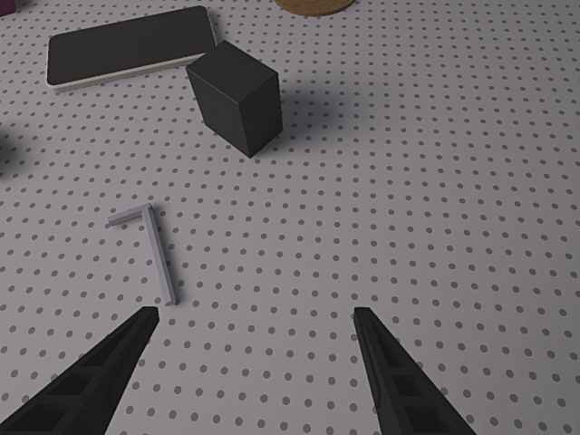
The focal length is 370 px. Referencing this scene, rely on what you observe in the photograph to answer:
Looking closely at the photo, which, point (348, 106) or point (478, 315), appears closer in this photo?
point (478, 315)

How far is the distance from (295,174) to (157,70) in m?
0.171

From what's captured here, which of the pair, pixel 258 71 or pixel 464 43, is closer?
pixel 258 71

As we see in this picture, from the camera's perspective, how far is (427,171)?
0.278 m

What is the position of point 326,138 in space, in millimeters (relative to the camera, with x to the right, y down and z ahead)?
(29, -64, 297)

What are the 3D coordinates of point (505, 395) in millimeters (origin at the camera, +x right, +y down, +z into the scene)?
(121, 100, 207)

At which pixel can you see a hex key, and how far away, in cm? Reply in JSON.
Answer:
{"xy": [153, 246], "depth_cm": 25.1}

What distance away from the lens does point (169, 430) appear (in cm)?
20.6

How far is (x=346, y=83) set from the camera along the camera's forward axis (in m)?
0.324

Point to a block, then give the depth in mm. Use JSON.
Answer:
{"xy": [237, 97], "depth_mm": 240}

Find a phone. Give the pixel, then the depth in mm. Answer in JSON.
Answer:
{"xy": [128, 48], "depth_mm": 344}

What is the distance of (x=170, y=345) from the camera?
0.227 meters

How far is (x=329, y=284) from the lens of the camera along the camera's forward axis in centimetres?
24.1

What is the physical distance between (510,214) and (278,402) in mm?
200

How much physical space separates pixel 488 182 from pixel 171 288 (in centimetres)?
23.5

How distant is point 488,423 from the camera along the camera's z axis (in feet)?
0.660

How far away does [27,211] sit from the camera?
0.276 m

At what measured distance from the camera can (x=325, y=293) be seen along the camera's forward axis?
23.8cm

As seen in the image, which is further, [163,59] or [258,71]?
[163,59]

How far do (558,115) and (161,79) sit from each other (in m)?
0.338
